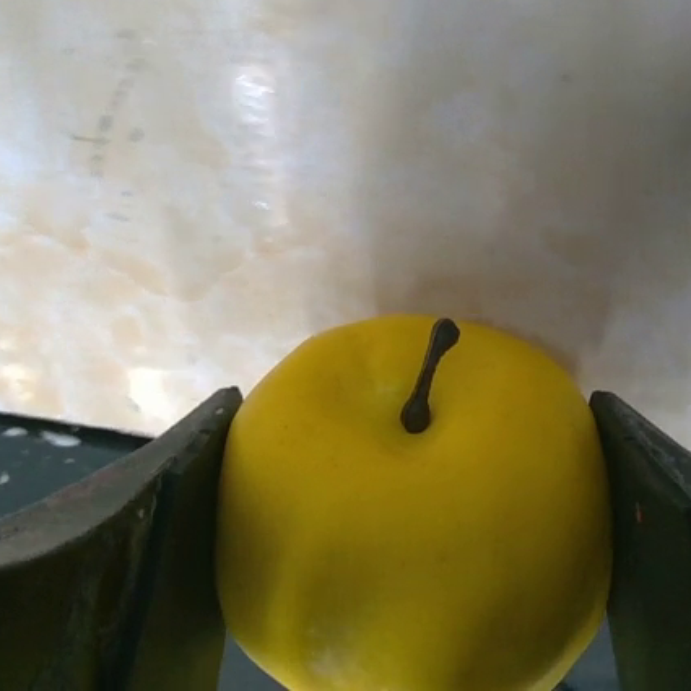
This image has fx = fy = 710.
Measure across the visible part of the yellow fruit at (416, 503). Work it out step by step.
True size ≈ 6.4 cm
Opposite edges: (220, 503), (608, 503)
Size in pixels = 608 − 220 = 388 px
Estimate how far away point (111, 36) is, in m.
0.151
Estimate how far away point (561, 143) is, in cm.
13.7
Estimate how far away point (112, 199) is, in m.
0.173
